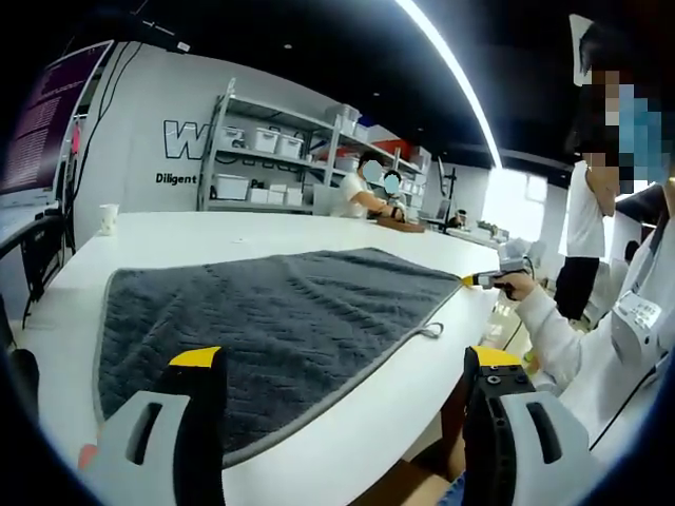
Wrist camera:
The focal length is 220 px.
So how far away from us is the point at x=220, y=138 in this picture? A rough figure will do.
184 cm.
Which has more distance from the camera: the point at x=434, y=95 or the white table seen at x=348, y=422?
The point at x=434, y=95.
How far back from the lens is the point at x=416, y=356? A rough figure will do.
23 cm.
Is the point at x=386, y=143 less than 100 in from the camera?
No.
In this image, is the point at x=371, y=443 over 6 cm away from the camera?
Yes.
